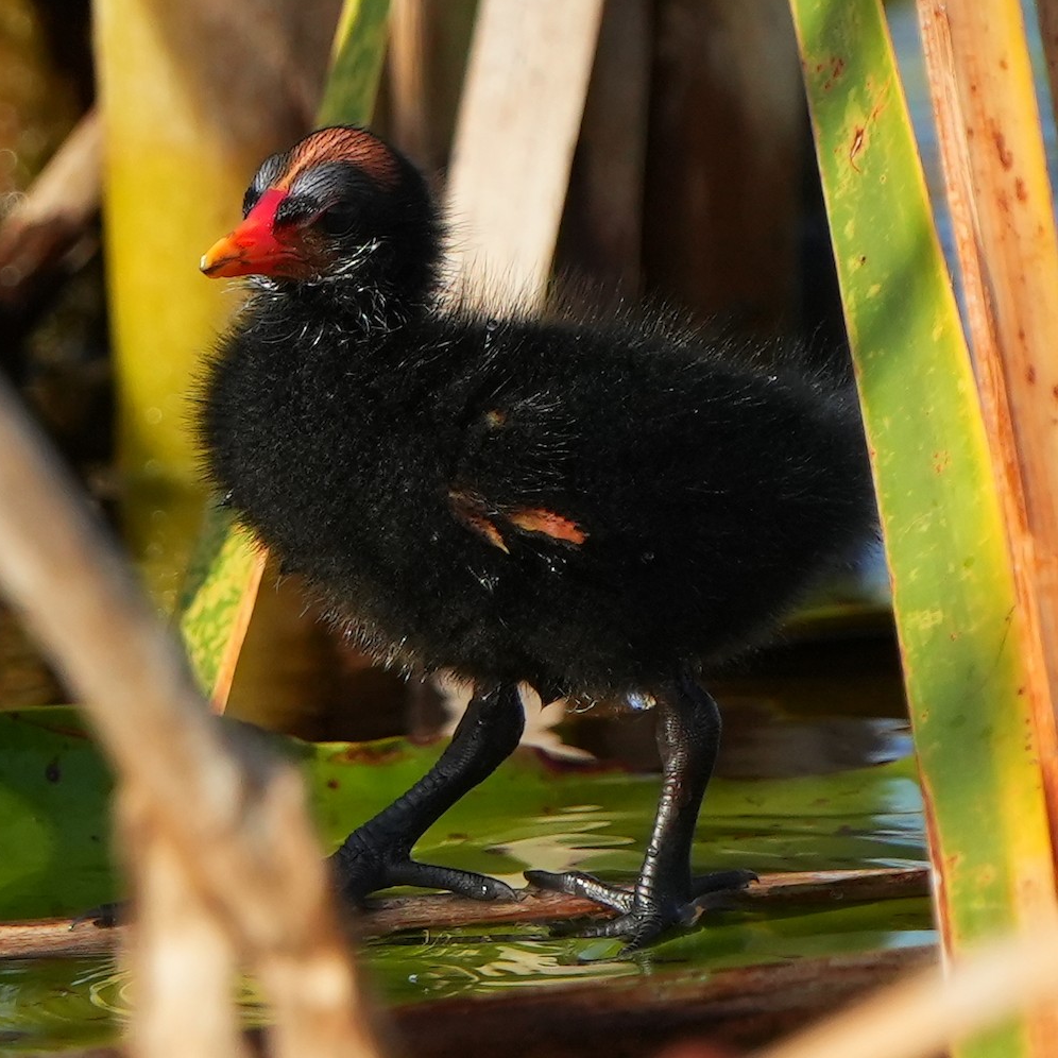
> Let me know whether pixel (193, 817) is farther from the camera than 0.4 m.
No.
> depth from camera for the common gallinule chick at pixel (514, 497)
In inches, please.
15.2 in.
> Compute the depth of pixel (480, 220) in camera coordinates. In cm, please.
56.4 cm.
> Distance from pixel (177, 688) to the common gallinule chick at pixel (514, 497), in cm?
13.6 cm.
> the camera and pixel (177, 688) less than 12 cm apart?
No.
